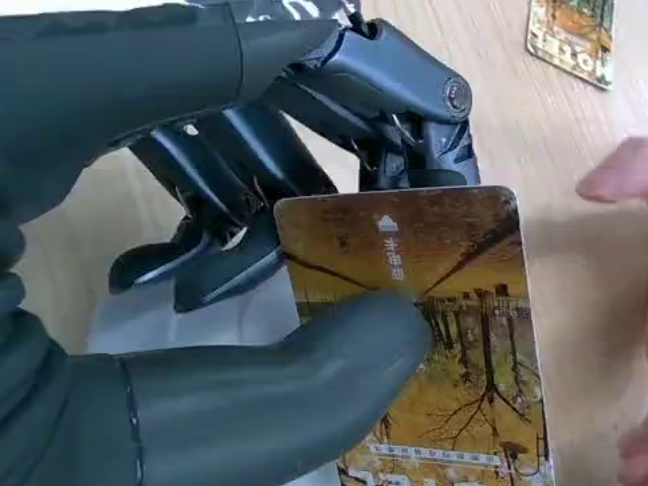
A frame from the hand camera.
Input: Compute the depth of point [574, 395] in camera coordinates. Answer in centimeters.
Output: 22.2 cm.
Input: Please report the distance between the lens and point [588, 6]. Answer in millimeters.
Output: 283 mm.
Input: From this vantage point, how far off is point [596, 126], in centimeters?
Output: 26.5 cm.
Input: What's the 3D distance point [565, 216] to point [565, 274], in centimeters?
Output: 2.7 cm.
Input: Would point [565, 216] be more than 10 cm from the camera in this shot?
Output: Yes.
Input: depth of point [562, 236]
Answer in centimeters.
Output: 24.1 cm.
